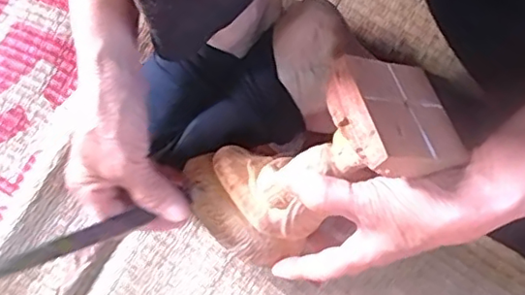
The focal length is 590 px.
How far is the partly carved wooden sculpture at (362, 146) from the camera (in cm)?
38.9
